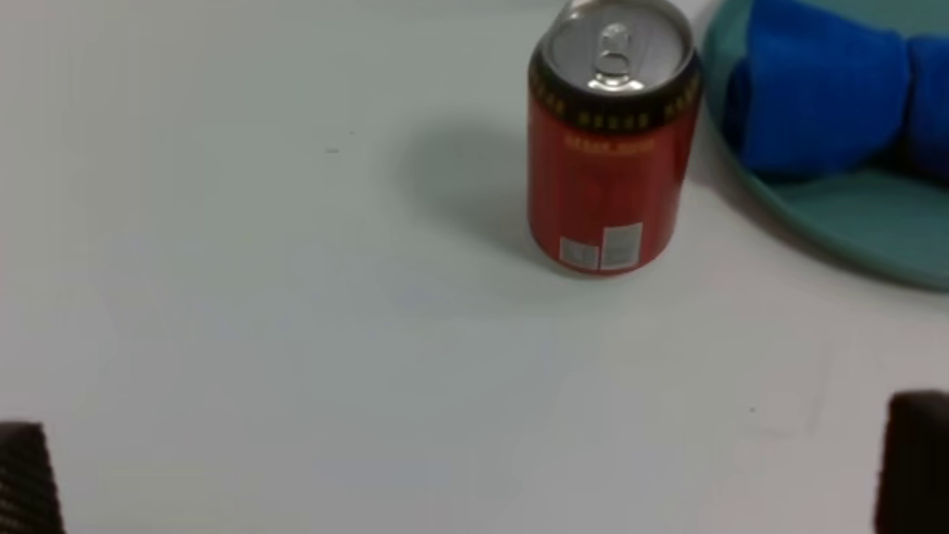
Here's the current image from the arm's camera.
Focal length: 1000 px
For alignment with the plate at pixel 868,232, is a rightward move of the end effector required?
Answer:
yes
Along the tool's pointing axis, how far past the tip is the plate at pixel 868,232, in mm? Roughly is fine.
Answer:
~326 mm
